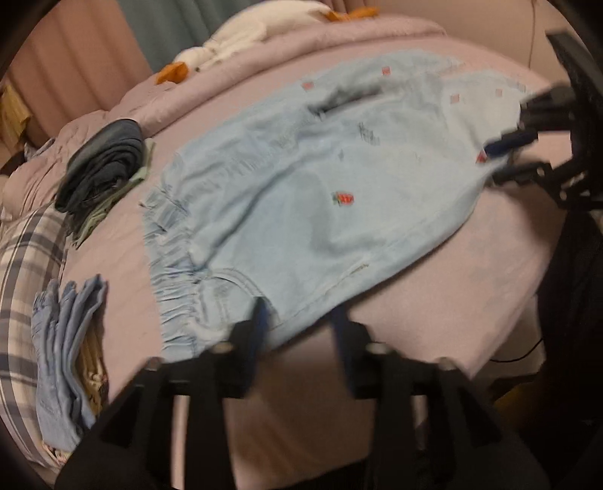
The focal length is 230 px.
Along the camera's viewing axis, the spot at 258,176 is 20 cm out.
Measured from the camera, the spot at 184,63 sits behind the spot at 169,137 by 10 cm.
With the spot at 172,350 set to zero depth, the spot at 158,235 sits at 6 cm.
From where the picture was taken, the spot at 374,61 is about 30 cm away.
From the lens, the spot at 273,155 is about 21 cm away.
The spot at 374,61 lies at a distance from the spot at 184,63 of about 61 cm.
